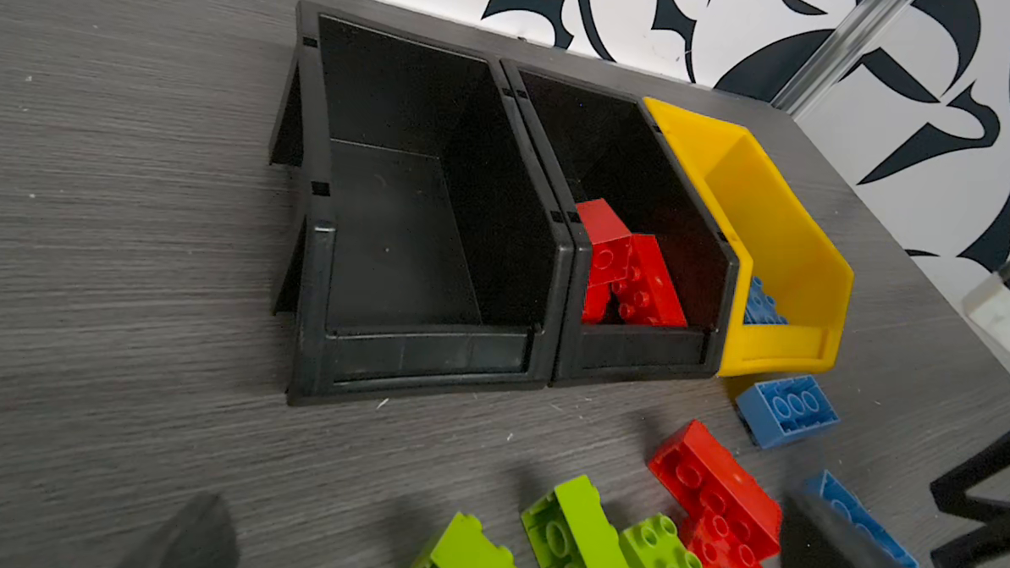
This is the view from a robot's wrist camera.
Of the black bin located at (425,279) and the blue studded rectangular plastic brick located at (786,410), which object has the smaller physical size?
the blue studded rectangular plastic brick
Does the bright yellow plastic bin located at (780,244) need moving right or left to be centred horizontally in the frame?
left
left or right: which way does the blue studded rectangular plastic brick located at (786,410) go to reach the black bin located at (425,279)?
left
